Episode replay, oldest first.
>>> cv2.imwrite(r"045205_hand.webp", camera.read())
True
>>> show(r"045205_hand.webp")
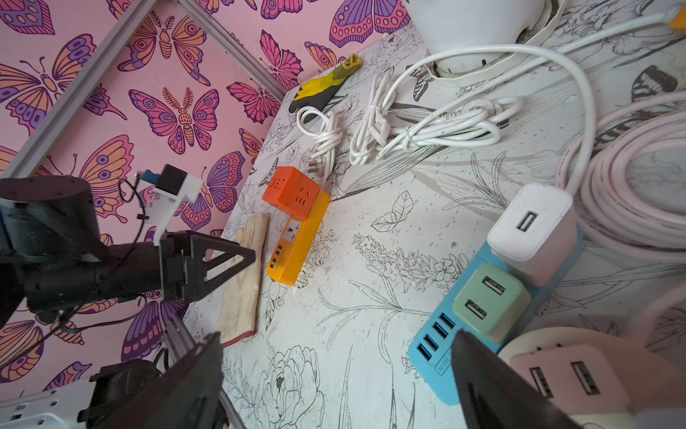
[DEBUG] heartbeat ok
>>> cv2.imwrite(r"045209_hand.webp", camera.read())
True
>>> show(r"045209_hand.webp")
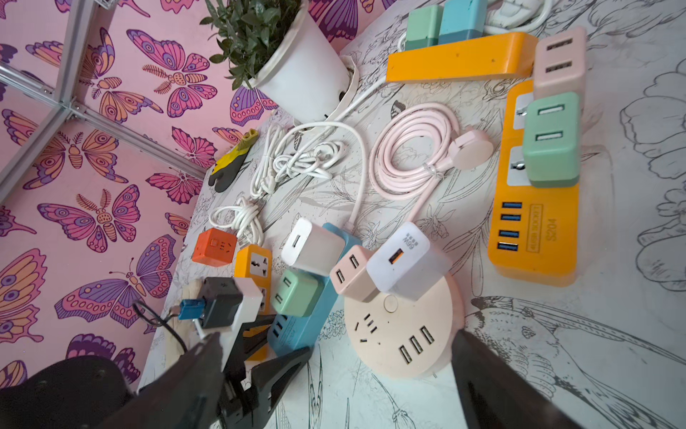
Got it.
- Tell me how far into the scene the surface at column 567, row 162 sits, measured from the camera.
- 145 mm
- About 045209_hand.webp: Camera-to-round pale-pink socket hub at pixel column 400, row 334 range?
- 206 mm
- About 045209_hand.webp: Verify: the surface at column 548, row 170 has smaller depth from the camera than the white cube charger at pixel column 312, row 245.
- yes
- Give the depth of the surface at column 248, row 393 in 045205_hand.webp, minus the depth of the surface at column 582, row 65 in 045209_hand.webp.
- 215 mm
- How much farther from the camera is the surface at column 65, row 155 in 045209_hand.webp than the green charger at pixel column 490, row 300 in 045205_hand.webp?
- 522 mm
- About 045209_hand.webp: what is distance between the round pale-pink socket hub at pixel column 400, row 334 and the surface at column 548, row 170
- 157 mm
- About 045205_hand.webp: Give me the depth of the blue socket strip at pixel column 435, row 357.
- 197 mm
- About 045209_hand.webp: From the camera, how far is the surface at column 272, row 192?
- 497 mm
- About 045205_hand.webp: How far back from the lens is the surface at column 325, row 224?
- 405 mm
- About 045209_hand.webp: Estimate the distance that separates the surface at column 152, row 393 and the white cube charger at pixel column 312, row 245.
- 178 mm
